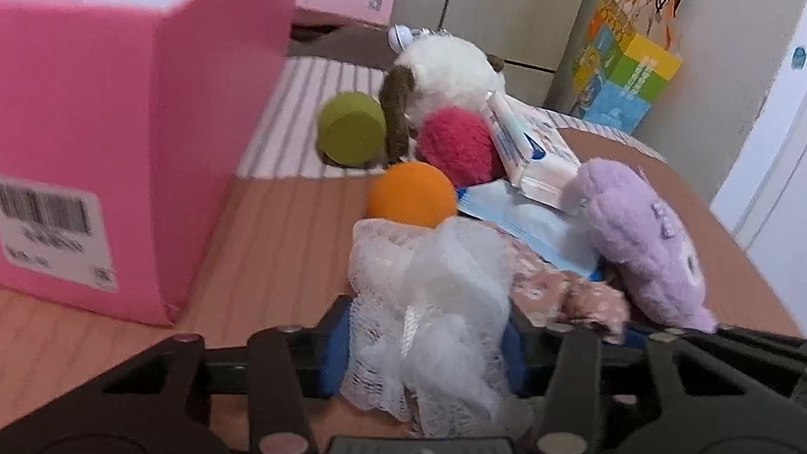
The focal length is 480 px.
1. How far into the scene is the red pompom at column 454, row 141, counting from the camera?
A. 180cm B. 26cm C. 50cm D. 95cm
B
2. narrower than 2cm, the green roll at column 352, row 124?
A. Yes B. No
B
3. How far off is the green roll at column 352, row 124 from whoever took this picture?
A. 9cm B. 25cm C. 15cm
B
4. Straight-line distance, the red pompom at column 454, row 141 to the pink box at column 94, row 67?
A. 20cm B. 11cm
A
